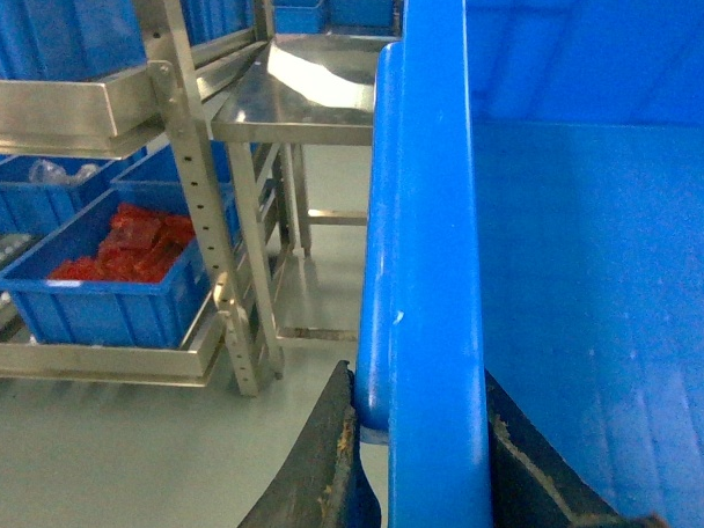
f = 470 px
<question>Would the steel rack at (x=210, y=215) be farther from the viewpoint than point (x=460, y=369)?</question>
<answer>Yes</answer>
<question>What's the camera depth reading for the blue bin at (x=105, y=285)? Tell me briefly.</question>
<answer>Somewhere near 36.8 inches.</answer>
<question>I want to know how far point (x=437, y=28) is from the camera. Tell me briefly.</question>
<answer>Roughly 4.4 inches from the viewpoint.</answer>
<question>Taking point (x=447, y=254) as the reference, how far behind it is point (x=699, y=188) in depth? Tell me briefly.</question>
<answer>Approximately 7.5 inches.</answer>
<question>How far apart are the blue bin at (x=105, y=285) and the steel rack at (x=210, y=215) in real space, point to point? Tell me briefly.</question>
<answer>Around 9.9 inches.</answer>
